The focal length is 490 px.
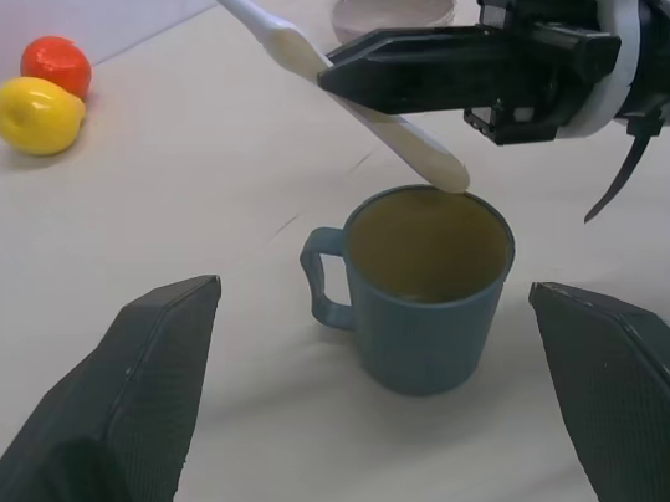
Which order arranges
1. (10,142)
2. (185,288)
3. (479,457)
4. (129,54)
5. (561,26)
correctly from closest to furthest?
(185,288)
(561,26)
(479,457)
(10,142)
(129,54)

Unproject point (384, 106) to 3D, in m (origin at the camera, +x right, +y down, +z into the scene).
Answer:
(0.019, -0.055, 0.187)

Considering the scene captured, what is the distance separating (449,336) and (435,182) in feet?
0.238

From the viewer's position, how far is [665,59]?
0.180m

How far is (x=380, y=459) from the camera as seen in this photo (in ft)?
0.831

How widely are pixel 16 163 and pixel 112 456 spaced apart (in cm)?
51.0

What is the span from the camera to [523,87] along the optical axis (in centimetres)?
18.2

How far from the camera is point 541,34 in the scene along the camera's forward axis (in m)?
0.172

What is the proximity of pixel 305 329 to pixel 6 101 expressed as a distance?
35.3 centimetres

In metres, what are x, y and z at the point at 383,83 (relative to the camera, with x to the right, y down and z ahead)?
(0.018, -0.062, 0.182)

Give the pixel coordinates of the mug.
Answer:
(425, 282)

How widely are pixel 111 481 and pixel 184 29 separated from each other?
692mm

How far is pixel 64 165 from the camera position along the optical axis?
1.518 feet

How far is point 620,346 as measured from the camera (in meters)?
0.071

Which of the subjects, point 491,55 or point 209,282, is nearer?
point 209,282

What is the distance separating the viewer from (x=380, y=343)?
0.247 metres

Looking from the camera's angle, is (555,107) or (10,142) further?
(10,142)

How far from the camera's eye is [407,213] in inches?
9.81
